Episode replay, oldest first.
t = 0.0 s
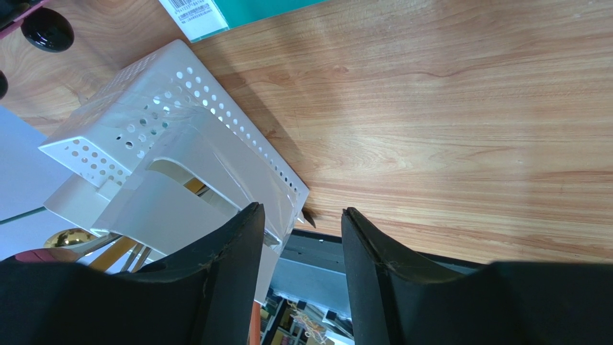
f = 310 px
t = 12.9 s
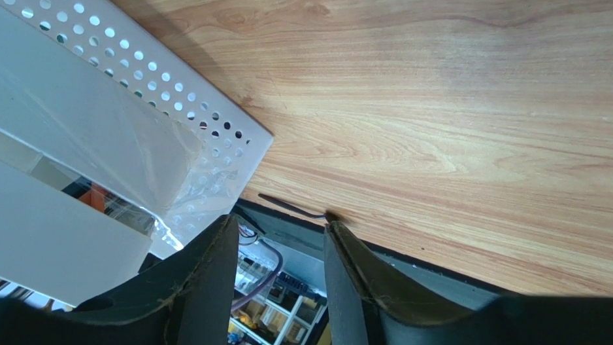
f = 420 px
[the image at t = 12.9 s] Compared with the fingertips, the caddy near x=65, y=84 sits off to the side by 97 mm to the left.
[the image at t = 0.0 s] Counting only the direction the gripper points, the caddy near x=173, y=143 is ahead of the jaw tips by 59 mm.
